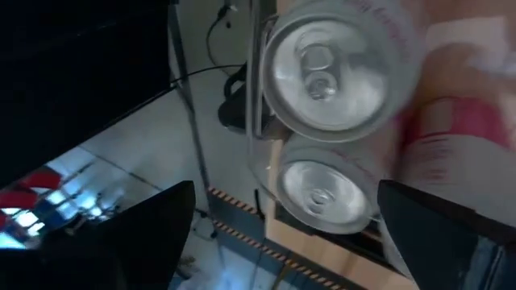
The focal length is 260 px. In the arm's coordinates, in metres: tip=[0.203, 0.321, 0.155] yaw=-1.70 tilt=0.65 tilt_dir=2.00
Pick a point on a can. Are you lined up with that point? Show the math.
Can: pixel (330, 172)
Where the gripper would land if lowered straight down: (312, 155)
Gap right in the image ~ 0.011 m
Gap up in the image ~ -0.005 m
Image right, in the arm's axes = (cos(yaw), sin(yaw)) = (cos(-1.70), sin(-1.70)) = (-0.129, -0.992)
Image up, in the arm's axes = (-sin(yaw), cos(yaw)) = (0.992, -0.129)
Move = gap right * image right + gap up * image up = 0.011 * (-0.129, -0.992) + (-0.005) * (0.992, -0.129) = (-0.006, -0.010) m
Target = tip + move = (0.203, 0.321) + (-0.006, -0.010) = (0.197, 0.311) m
Length of the move = sqrt((-0.006)**2 + (-0.010)**2) = 0.012 m
Lined up (within 0.02 m)? 0.012 < 0.02, so yes
